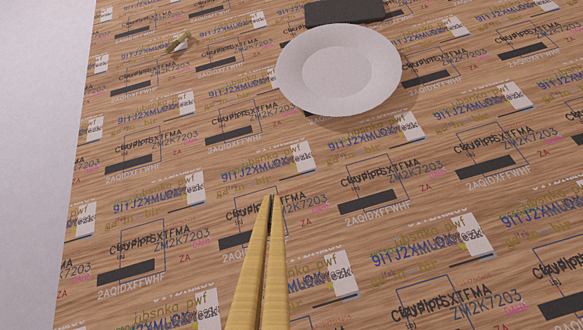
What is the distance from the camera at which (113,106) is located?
0.444m

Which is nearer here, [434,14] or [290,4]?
[434,14]

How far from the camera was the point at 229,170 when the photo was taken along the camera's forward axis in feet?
1.203

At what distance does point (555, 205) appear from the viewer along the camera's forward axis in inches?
11.79

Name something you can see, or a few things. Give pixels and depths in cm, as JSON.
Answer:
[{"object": "plate", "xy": [338, 69], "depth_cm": 41.9}, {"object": "phone", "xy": [343, 12], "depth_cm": 47.0}, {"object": "bolt", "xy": [178, 40], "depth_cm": 48.3}]

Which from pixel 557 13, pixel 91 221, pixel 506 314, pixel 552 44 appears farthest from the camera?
pixel 557 13

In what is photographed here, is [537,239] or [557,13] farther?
[557,13]

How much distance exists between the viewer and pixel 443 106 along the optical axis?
0.372 meters

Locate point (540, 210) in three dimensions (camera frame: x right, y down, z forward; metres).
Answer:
(0.287, 0.053, 0.299)

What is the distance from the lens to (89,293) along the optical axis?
0.315 m

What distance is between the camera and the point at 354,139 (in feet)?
1.198

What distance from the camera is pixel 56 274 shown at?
102.9 centimetres

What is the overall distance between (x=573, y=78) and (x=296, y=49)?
40.4cm

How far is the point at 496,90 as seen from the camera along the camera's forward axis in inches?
14.73

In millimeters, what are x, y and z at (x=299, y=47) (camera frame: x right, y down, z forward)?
(13, -199, 439)

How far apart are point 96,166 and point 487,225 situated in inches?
21.10

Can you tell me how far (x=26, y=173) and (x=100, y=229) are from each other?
4.518 ft

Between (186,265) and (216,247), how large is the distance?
4.1cm
